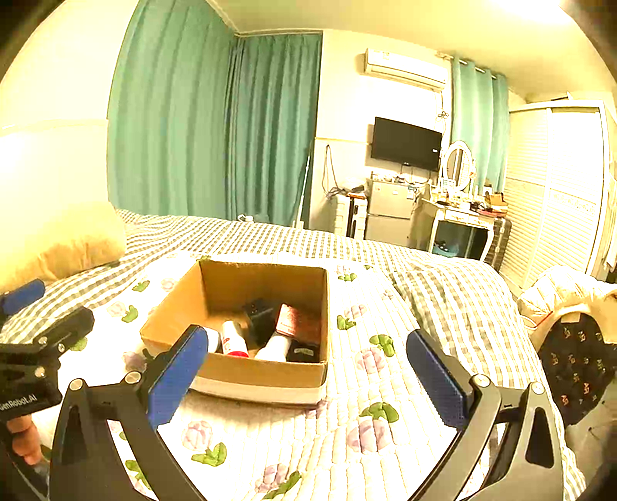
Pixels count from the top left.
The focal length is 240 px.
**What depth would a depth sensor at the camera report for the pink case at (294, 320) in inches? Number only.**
14.2

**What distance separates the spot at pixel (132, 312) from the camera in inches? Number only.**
12.0

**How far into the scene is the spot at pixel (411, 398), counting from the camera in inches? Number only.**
7.8

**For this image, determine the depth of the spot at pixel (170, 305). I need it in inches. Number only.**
11.1

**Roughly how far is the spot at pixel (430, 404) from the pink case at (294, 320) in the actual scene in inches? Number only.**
9.2

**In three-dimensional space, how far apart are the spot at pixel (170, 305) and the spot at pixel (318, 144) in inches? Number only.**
82.6

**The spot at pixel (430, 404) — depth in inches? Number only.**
7.2

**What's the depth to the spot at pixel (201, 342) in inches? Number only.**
3.8

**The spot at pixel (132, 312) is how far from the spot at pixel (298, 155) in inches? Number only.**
81.1

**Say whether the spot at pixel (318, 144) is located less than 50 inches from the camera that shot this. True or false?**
false

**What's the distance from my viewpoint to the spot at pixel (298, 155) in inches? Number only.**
81.4

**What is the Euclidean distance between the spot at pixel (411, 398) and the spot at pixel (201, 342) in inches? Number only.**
8.5

